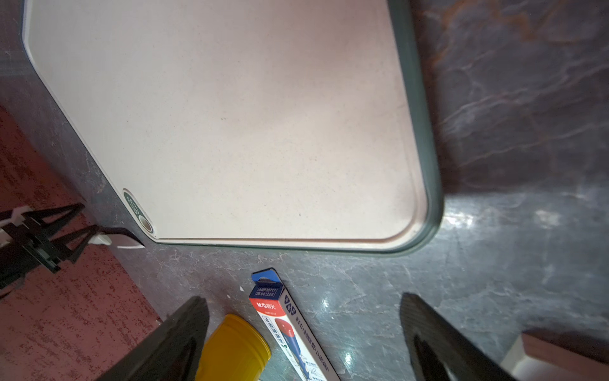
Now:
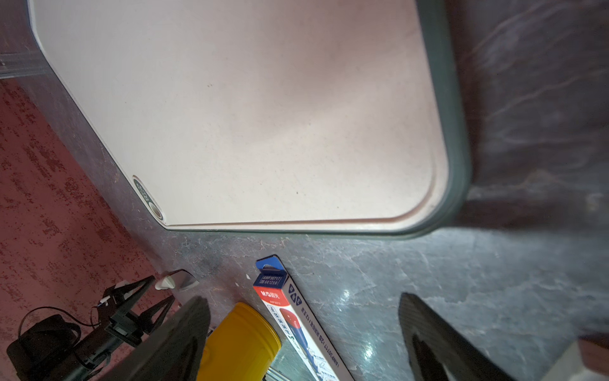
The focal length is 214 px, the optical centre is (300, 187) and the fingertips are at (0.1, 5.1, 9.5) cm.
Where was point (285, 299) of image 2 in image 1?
[281, 309]
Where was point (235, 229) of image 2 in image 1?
[234, 244]
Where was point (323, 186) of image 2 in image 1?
[324, 211]
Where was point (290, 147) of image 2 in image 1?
[296, 177]
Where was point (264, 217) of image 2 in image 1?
[265, 234]
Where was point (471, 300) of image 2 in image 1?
[444, 305]
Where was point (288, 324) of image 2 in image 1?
[282, 333]
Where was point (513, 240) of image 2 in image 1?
[474, 258]
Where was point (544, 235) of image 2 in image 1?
[495, 254]
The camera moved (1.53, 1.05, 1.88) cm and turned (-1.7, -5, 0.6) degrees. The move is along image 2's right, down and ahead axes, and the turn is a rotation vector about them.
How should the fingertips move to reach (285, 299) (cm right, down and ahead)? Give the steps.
Same point in image 1: (281, 309)
Lens distortion: small
Without the rotation = (281, 309) rotated by (1.7, 5, -0.6) degrees = (301, 300)
Parallax in x = 301 - 285 = 16 px
Pixels from centre = 301 - 300 = 1 px
Depth = (focal length × move right - pixels from centre × move ahead) / parallax = (214 × 1.53 - 1 × 1.88) / 16 = (327.42 - 1.88) / 16 = 325.54 / 16 = 20.3 cm
Right of the camera ≈ -1.5 cm
Down from the camera ≈ 9.9 cm
Offset = (right, down, depth) - fingertips = (-1.5, 9.9, 20.3) - (0.1, 5.1, 9.5) = (-1.6, 4.8, 10.8) cm
Would the fingertips close on that exact spot? no
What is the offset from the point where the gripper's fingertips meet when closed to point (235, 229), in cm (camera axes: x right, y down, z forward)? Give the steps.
Same point in image 1: (234, 244)
Lens distortion: small
Without the rotation = (234, 244) rotated by (1.7, 5, -0.6) degrees = (255, 237)
Parallax in x = 255 - 235 = 20 px
Pixels from centre = 255 - 300 = -45 px
Depth = (focal length × move right - pixels from centre × move ahead) / parallax = (214 × 1.53 - (-45) × 1.88) / 20 = (327.42 - (-84.6)) / 20 = 412.02 / 20 = 20.6 cm
Right of the camera ≈ -6.3 cm
Down from the camera ≈ 3.8 cm
Offset = (right, down, depth) - fingertips = (-6.3, 3.8, 20.6) - (0.1, 5.1, 9.5) = (-6.4, -1.3, 11.1) cm
Would the fingertips close on that exact spot? no
